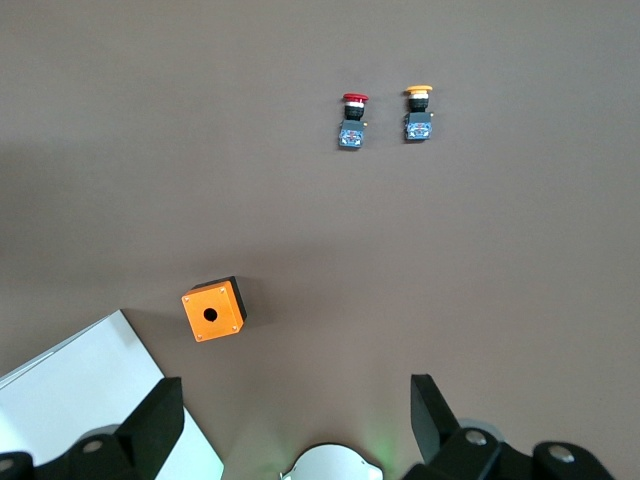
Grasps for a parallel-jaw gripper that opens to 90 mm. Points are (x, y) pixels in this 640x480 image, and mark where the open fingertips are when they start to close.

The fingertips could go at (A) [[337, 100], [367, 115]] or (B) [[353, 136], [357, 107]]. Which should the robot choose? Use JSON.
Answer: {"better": "A", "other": "too_narrow"}

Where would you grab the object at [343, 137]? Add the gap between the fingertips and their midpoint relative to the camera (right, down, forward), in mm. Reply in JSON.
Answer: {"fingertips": [[336, 119], [370, 123]], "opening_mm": 53, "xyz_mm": [47, -184, 593]}

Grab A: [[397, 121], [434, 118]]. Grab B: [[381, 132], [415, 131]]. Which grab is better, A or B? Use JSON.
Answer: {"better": "A", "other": "finger_hits_object"}

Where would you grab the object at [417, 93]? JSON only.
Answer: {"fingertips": [[399, 115], [433, 114]]}

